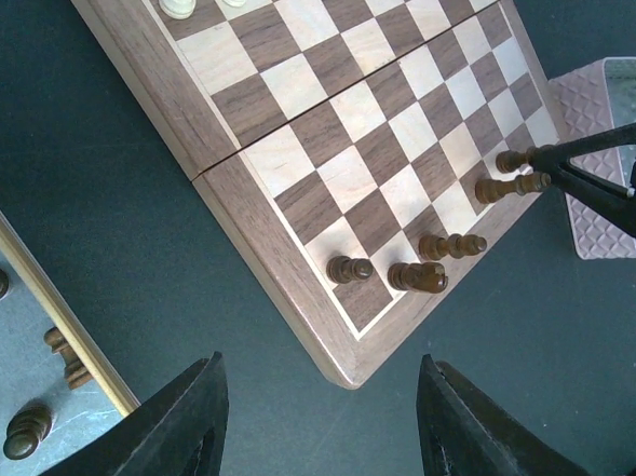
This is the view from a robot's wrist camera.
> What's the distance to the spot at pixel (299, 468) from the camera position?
241 millimetres
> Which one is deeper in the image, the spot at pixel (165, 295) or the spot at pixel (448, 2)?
the spot at pixel (448, 2)
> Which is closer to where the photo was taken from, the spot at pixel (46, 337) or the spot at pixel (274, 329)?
the spot at pixel (46, 337)
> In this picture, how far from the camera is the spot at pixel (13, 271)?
181 millimetres
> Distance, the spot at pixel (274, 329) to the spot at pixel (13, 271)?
127 millimetres
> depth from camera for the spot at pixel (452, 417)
71 millimetres
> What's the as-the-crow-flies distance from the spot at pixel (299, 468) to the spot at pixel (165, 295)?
125 millimetres
